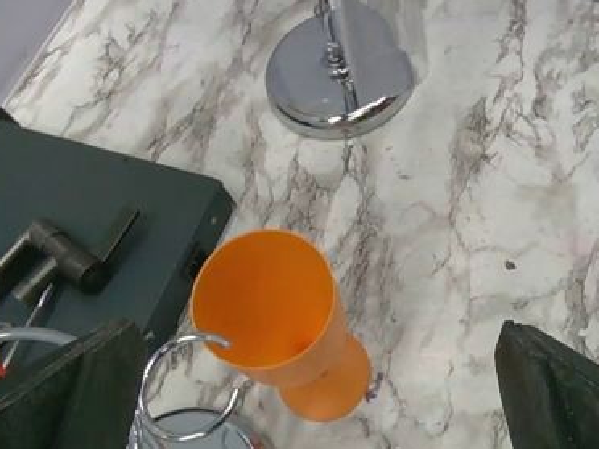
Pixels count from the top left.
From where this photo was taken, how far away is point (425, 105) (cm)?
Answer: 58.8 centimetres
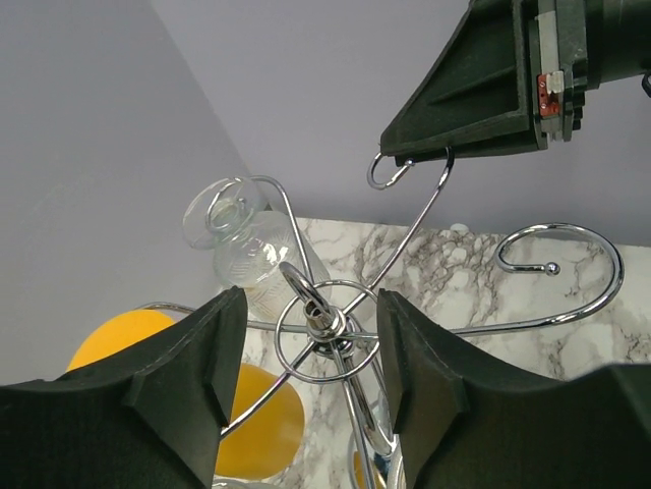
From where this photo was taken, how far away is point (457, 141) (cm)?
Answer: 20.9 centimetres
